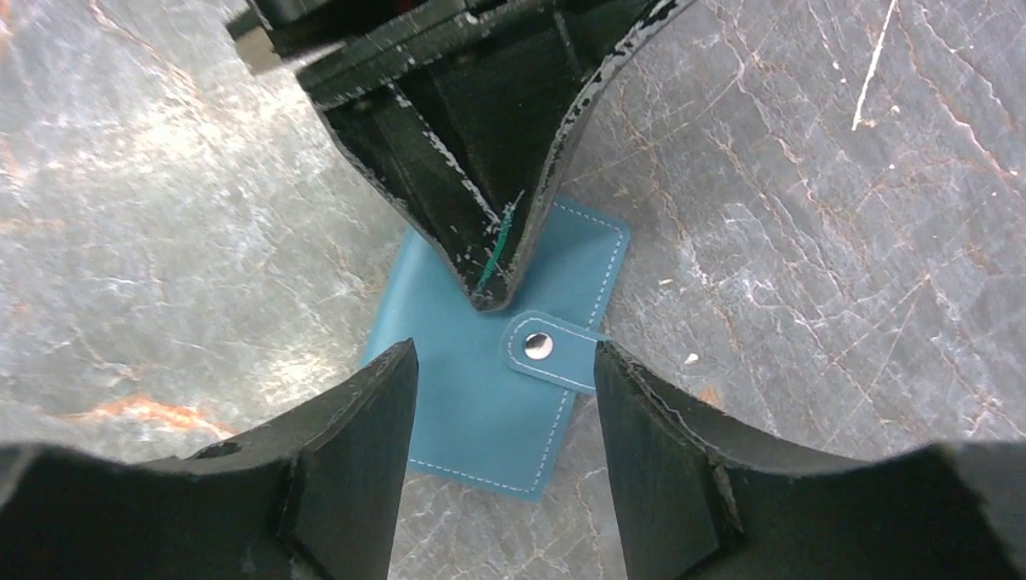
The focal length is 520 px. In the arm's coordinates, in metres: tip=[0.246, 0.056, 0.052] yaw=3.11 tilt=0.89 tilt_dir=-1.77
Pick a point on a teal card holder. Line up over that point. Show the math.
Teal card holder: pixel (500, 387)
Where the gripper would land: (488, 340)
Gap right in the picture ≈ 0.005 m
Gap up in the picture ≈ -0.017 m
Picture right, in the arm's axes = (cos(yaw), sin(yaw)) = (cos(3.11), sin(3.11)) = (-1.000, 0.032)
Picture up, in the arm's axes = (-sin(yaw), cos(yaw)) = (-0.032, -1.000)
Move = gap right · picture right + gap up · picture up = 0.005 · (-1.000, 0.032) + (-0.017) · (-0.032, -1.000) = (-0.004, 0.017) m
Target = tip + move = (0.246, 0.056) + (-0.004, 0.017) = (0.242, 0.073) m
Distance to move = √((-0.004)² + 0.017²) = 0.017 m
Lined up before the move (within 0.02 m)? 0.017 < 0.02, so yes
